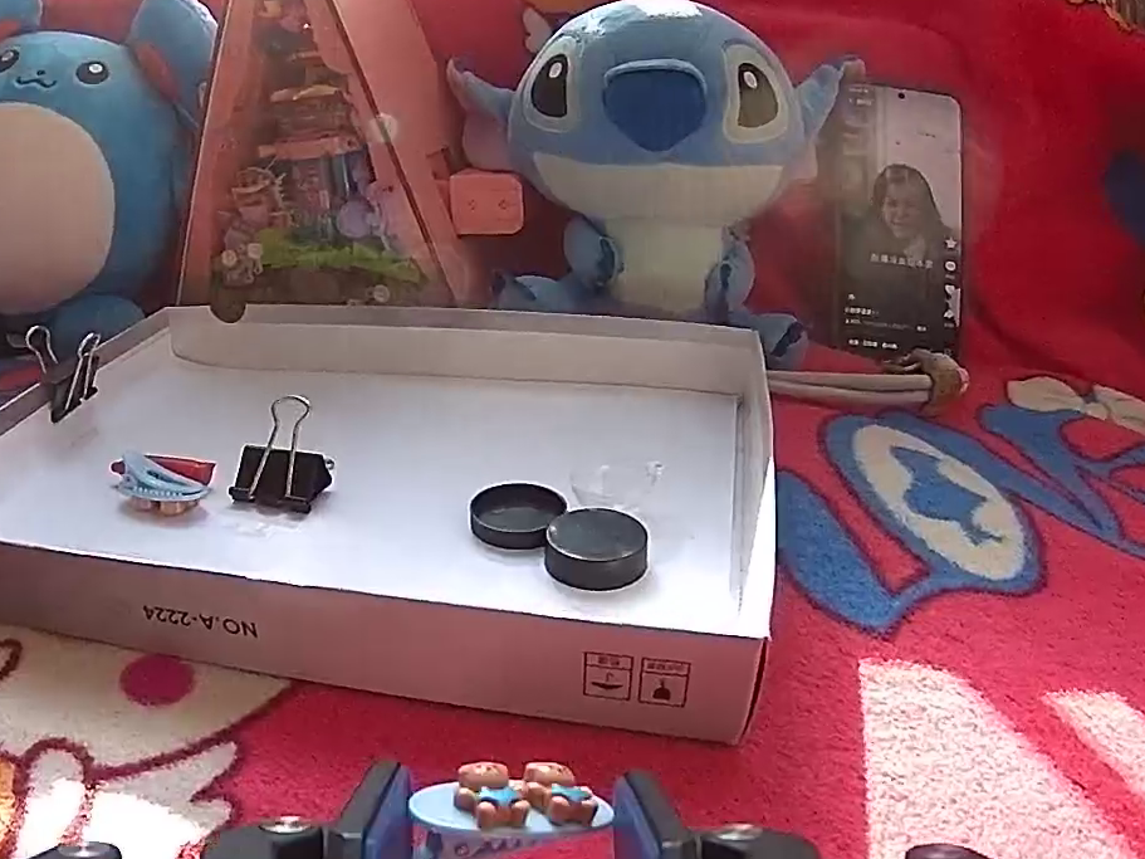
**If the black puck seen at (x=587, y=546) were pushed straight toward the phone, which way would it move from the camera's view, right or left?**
right

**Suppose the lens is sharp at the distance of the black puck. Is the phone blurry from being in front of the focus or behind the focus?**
behind the focus

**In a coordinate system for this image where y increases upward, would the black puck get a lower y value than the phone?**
yes

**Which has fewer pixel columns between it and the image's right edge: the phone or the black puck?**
the phone

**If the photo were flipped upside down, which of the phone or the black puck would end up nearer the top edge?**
the black puck

